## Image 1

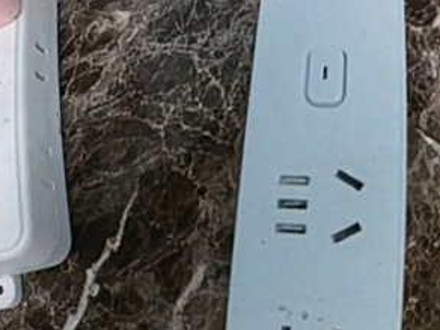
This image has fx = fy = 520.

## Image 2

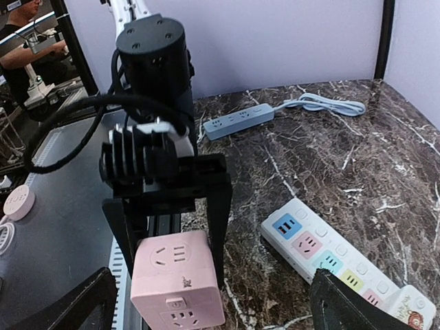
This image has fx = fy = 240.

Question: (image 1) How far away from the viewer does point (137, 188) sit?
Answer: 7.0 in from the camera.

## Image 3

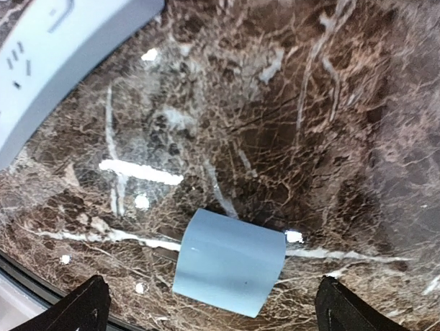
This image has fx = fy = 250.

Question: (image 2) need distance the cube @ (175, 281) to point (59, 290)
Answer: About 13.4 in apart.

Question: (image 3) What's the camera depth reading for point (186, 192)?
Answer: Estimated at 4.6 in.

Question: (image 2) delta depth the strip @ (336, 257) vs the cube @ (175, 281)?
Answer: The strip @ (336, 257) is 5.4 in farther back.

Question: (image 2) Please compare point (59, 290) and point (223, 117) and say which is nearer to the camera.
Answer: That's point (59, 290).

